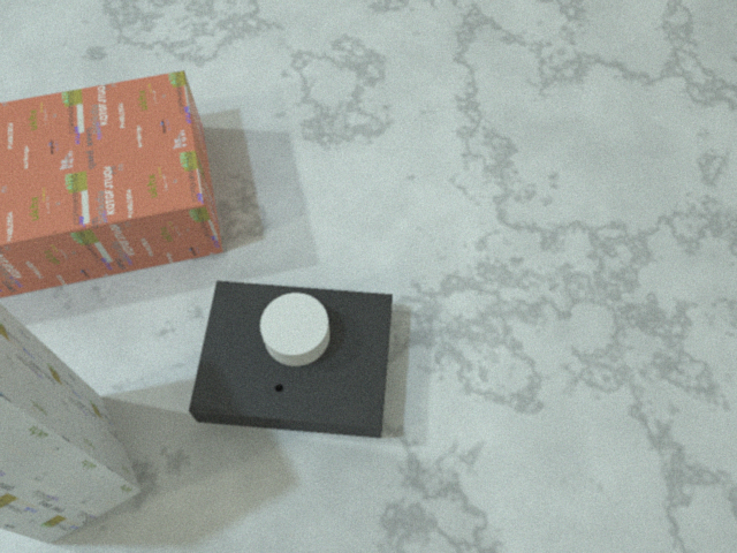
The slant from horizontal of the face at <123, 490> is 90°.
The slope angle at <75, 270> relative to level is 90°.
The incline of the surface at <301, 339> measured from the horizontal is 0°.
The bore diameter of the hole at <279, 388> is 0.5 cm.
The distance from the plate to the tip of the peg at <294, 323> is 1.7 cm.
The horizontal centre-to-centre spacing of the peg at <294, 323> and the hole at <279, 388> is 3.4 cm.
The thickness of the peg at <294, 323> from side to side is 3.9 cm.
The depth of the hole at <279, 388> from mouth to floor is 1.0 cm.
